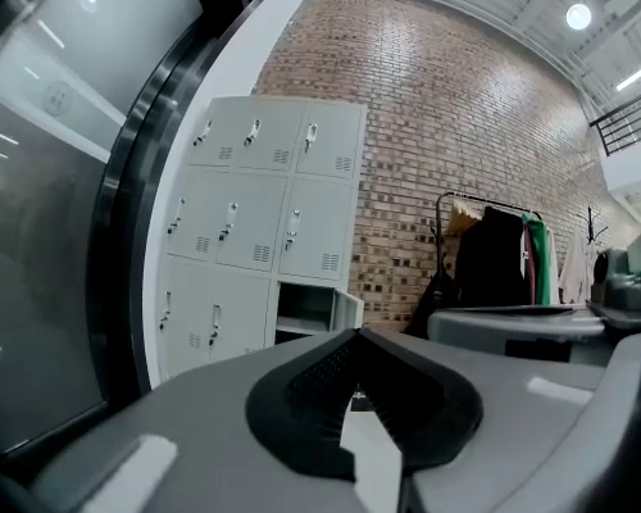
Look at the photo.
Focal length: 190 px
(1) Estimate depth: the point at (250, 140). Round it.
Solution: about 85 centimeters
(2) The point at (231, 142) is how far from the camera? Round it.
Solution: about 85 centimeters
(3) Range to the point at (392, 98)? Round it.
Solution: about 123 centimeters
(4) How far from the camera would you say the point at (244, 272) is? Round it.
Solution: about 82 centimeters
